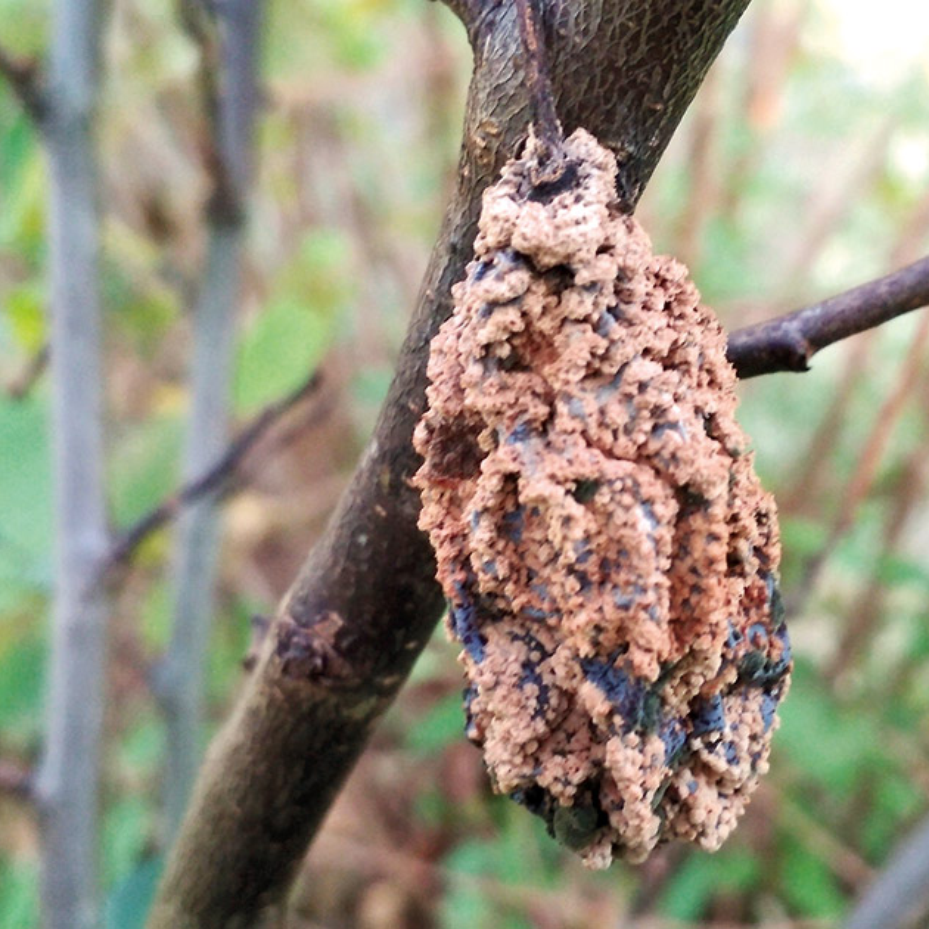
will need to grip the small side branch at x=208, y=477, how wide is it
4 mm
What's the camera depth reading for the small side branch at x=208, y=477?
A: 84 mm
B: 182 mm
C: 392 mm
B
